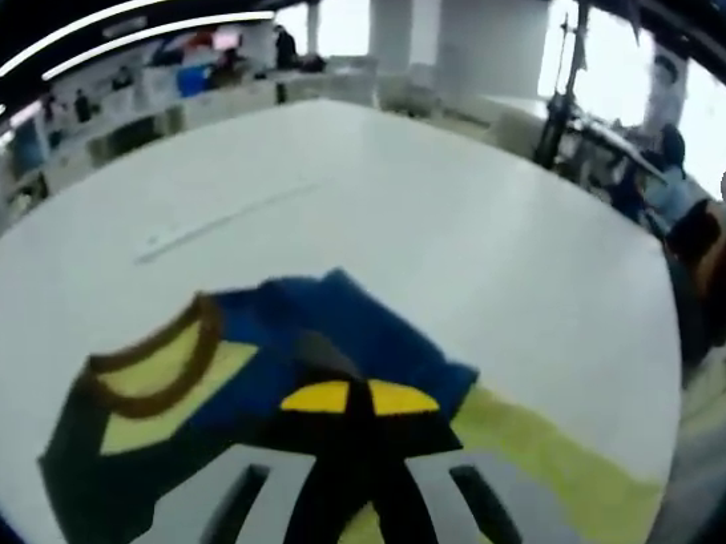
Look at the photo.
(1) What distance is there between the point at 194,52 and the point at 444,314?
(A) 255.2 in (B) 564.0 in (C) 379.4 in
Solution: A
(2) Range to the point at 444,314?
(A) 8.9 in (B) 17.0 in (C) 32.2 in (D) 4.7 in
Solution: A
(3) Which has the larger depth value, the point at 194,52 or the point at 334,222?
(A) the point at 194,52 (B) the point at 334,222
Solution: A
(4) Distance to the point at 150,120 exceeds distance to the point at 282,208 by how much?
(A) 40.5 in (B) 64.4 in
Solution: B
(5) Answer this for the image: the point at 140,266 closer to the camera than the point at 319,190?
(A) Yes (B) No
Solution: A
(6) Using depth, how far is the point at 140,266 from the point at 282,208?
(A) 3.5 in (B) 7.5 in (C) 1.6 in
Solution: B
